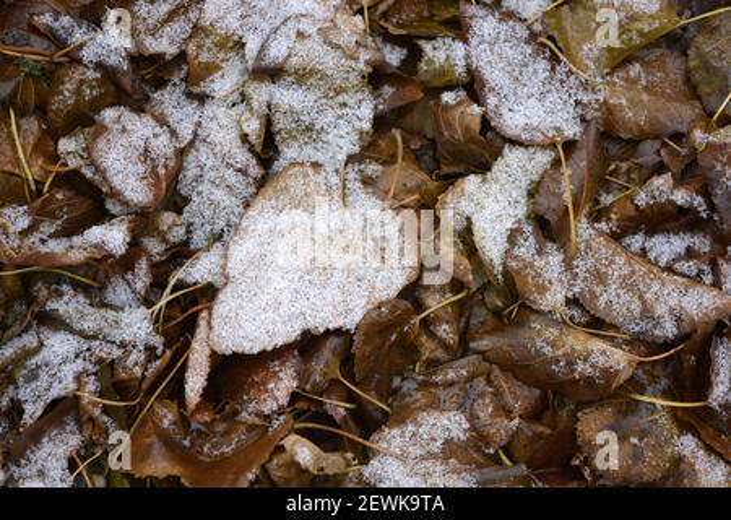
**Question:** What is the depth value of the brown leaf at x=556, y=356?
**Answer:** 404 millimetres

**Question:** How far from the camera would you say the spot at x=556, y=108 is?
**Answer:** 413 millimetres

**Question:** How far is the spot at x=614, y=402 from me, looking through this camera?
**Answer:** 409 millimetres

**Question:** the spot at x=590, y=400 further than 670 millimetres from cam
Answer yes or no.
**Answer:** no

